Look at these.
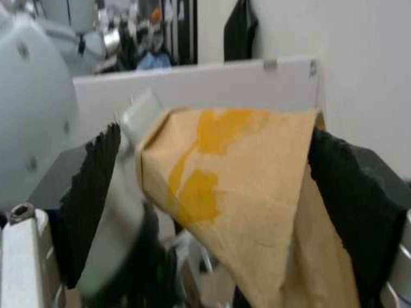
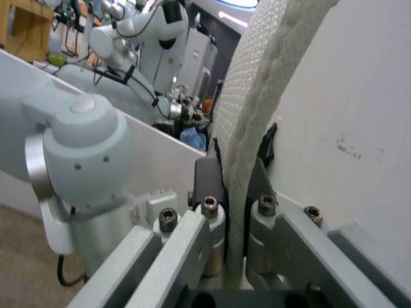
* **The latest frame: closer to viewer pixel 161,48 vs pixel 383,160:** pixel 383,160
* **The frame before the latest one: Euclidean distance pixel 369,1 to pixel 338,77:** 17.0 centimeters
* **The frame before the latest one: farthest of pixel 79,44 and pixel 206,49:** pixel 206,49
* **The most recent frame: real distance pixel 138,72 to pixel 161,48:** 21.0 centimeters
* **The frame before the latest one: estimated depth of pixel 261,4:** 113.6 centimeters
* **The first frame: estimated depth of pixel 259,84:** 80.5 centimeters
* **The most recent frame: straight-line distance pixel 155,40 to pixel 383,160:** 115.1 centimeters
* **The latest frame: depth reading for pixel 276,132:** 136.4 centimeters
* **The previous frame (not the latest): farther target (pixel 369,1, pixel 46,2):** pixel 46,2
